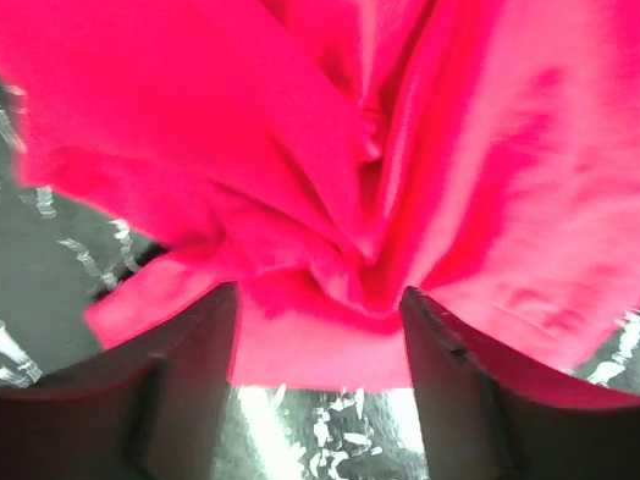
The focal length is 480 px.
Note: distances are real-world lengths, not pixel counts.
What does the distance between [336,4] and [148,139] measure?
0.221ft

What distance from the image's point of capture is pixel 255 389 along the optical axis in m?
0.236

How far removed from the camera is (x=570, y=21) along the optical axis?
6.51 inches

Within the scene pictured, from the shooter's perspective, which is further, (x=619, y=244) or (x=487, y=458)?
(x=619, y=244)

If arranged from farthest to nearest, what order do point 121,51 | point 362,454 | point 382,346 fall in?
1. point 362,454
2. point 382,346
3. point 121,51

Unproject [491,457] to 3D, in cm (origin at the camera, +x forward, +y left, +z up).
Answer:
(7.6, -2.8, -3.5)

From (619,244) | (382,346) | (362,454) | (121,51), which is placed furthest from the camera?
(362,454)

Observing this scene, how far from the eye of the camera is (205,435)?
117mm

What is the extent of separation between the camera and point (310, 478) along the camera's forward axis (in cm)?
27.0

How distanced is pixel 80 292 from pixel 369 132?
0.139 m

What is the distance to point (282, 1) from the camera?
0.446 feet

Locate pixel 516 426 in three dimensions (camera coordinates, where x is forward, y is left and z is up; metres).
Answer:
(0.067, -0.028, -0.026)

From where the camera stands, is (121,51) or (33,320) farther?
(33,320)

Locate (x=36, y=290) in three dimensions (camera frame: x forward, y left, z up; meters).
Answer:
(0.198, 0.118, -0.021)

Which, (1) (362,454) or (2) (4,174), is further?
(1) (362,454)

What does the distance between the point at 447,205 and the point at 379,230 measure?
0.080ft

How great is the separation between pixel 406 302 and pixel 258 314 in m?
0.059

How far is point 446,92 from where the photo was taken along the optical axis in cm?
15.1

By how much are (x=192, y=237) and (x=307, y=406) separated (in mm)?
119

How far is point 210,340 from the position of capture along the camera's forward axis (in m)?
0.118

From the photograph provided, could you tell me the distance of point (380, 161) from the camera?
0.159 m

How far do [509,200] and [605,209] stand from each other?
0.056m

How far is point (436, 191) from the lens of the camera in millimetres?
158
